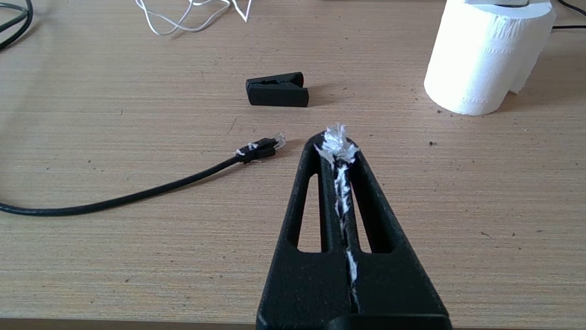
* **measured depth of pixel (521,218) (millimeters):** 283
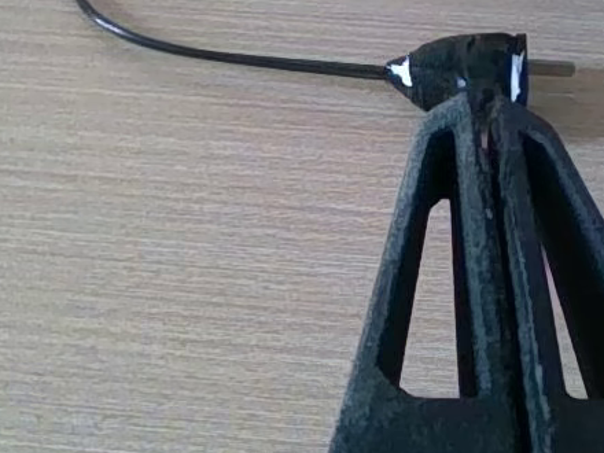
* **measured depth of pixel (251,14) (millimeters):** 310
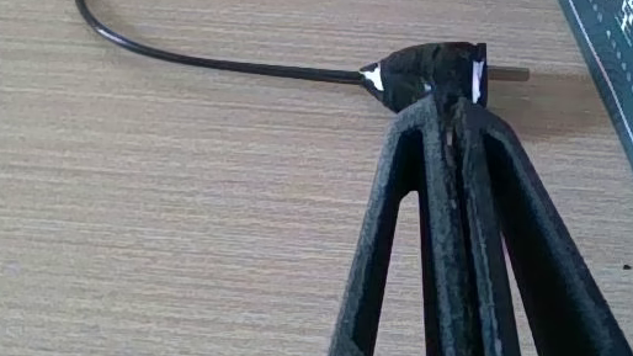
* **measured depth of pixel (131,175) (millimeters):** 273
